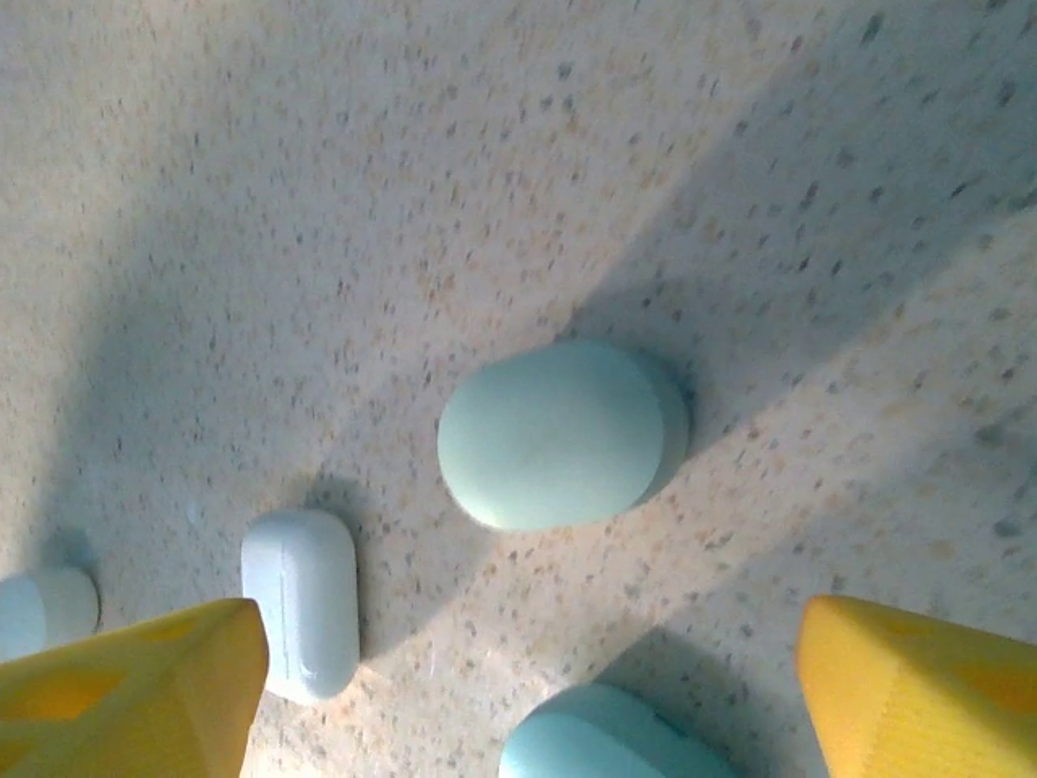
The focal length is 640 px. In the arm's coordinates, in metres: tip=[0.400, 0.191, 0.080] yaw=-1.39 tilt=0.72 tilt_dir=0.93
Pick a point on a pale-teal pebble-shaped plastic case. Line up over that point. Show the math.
Pale-teal pebble-shaped plastic case: at (558, 433)
Going straight down, the gripper lands at: (677, 550)
Gap right in the picture ≈ -0.017 m
Gap up in the picture ≈ 0.029 m
Picture right, in the arm's axes = (cos(yaw), sin(yaw)) = (cos(-1.39), sin(-1.39)) = (0.180, -0.984)
Picture up, in the arm's axes = (-sin(yaw), cos(yaw)) = (0.984, 0.180)
Move = gap right × picture right + gap up × picture up = -0.017 × (0.180, -0.984) + 0.029 × (0.984, 0.180) = (0.025, 0.022) m
Goal = tip + move = (0.400, 0.191) + (0.025, 0.022) = (0.425, 0.213) m
Distance to move = √(0.025² + 0.022²) = 0.033 m
Lined up already (within 0.02 m)? 0.033 ≥ 0.02, so no
